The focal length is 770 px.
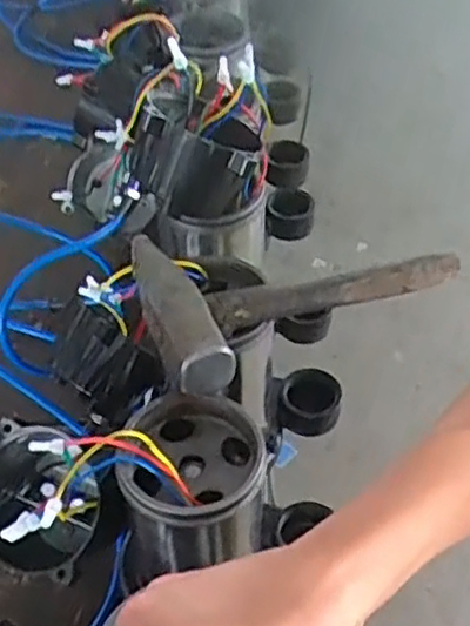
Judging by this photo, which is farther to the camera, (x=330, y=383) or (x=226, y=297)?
(x=330, y=383)

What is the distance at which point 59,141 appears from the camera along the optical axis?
1035mm

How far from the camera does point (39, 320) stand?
0.802m

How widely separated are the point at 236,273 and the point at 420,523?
13.17 inches

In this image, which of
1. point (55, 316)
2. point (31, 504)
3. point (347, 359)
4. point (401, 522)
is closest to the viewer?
point (401, 522)

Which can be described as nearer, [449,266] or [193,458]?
[193,458]

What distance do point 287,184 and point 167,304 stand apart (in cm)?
47.1

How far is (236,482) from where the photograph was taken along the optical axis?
0.474 metres

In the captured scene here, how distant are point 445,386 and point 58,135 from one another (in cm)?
117.7

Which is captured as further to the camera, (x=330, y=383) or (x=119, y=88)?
(x=119, y=88)

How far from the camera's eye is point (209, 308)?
0.507 metres

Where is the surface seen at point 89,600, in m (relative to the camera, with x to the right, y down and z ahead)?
(-0.114, 0.227, 0.593)

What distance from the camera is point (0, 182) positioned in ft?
3.213

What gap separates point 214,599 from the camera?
0.297 metres

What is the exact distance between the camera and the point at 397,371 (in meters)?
1.837

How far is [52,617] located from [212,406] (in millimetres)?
235

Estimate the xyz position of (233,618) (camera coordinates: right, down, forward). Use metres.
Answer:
(-0.001, 0.118, 0.286)

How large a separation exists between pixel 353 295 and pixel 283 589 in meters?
0.291

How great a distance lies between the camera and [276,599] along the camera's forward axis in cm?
28.6

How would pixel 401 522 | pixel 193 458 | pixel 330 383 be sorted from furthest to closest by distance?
pixel 330 383, pixel 193 458, pixel 401 522

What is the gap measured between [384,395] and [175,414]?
1418 mm

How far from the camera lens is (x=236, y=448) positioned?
51.0cm

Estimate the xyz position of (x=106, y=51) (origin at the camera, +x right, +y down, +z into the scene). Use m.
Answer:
(-0.139, -0.284, 0.888)
